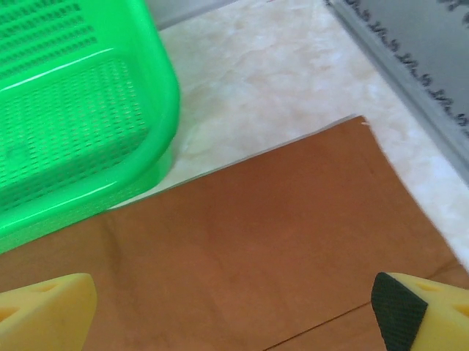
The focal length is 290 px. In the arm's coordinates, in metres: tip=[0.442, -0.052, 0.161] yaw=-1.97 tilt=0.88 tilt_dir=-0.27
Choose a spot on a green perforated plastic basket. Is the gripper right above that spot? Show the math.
Green perforated plastic basket: at (67, 124)
Where the gripper would land: (263, 297)
Offset right in the picture ≈ -0.207 m
Offset up in the picture ≈ 0.176 m
Picture right, in the arm's axes = (cos(yaw), sin(yaw)) = (cos(-1.97), sin(-1.97)) = (-0.389, -0.921)
Picture up, in the arm's axes = (-sin(yaw), cos(yaw)) = (0.921, -0.389)
Move = offset right * picture right + offset up * picture up = -0.207 * (-0.389, -0.921) + 0.176 * (0.921, -0.389) = (0.243, 0.122) m
New position = tip + move = (0.442, -0.052) + (0.243, 0.122) = (0.685, 0.070) m
Length of the move = sqrt(0.243^2 + 0.122^2) = 0.272 m
Lined up (within 0.02 m)? 0.272 >= 0.02, so no
